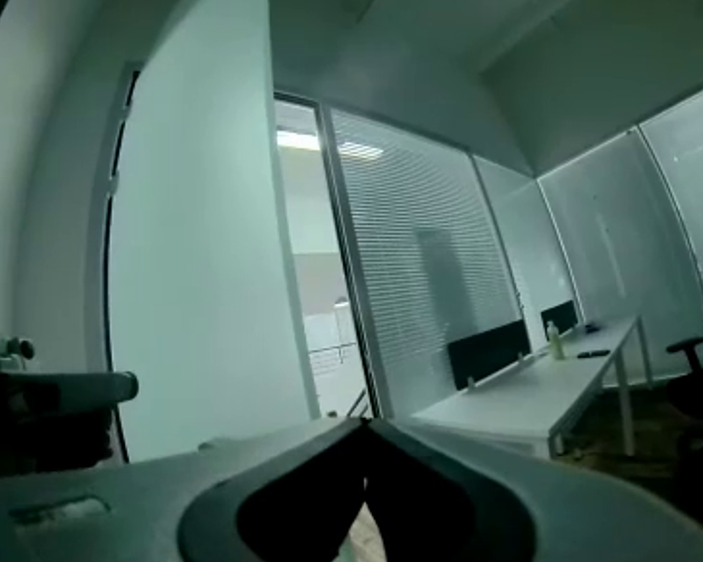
<question>how far between the spot at (x=366, y=137) and the desk at (x=540, y=385)
Round it. Spell it out.</question>
<answer>five feet</answer>
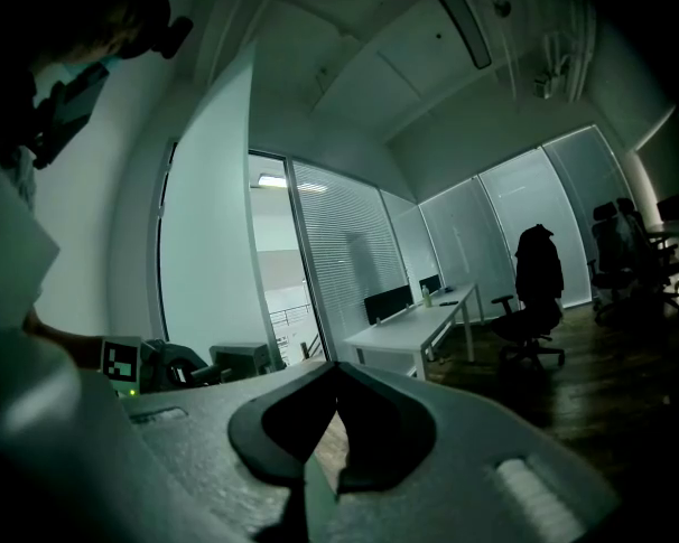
<question>how far between the white desk at (x=415, y=326) and the spot at (x=259, y=139)
Round it. Spell it out.</question>
<answer>six feet</answer>
